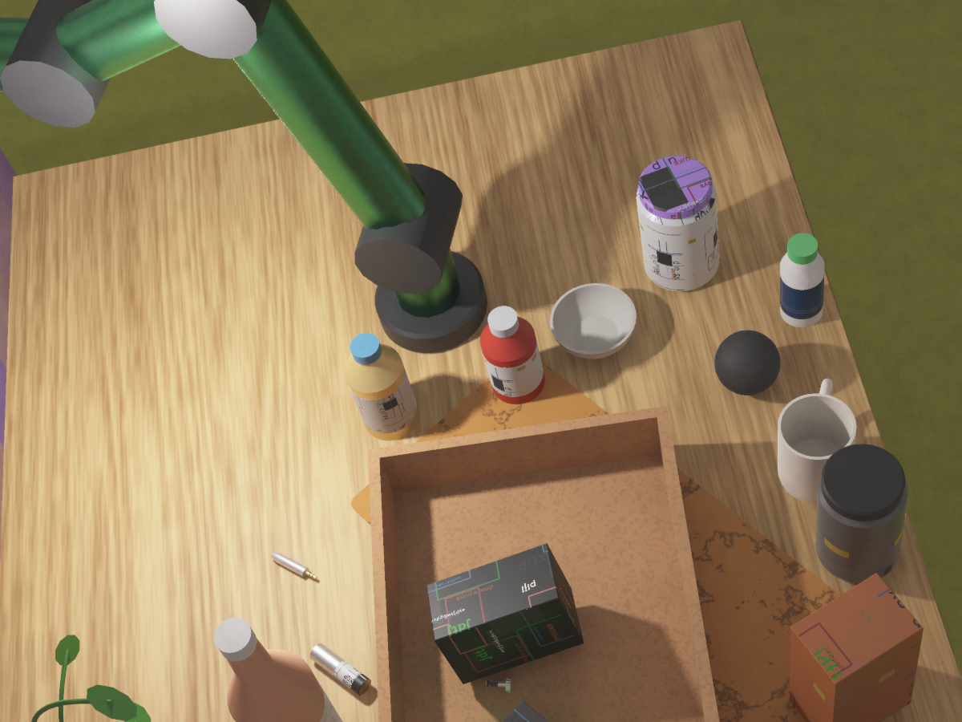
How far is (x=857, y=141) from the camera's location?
2682 millimetres

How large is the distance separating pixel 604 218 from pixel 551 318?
17.0 centimetres

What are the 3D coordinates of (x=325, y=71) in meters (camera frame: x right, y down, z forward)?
(-0.144, -0.267, 1.491)

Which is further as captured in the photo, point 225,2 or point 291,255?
point 291,255

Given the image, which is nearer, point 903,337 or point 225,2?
point 225,2

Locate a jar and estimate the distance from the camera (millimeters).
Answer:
(860, 513), 1425 millimeters

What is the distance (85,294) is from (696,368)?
0.72m

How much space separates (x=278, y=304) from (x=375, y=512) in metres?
0.36

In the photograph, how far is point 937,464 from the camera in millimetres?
2331

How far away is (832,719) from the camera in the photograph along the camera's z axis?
1378 millimetres

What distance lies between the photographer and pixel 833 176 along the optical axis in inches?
104.30

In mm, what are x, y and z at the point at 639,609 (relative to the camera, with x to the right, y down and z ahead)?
(152, 238, 1551)

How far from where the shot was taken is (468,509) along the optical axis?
1641 mm

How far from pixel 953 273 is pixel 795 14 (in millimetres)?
620

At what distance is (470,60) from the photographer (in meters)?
2.92

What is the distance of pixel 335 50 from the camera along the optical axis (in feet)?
9.81

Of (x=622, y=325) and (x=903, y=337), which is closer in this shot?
(x=622, y=325)

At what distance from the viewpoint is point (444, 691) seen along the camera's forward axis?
1536mm
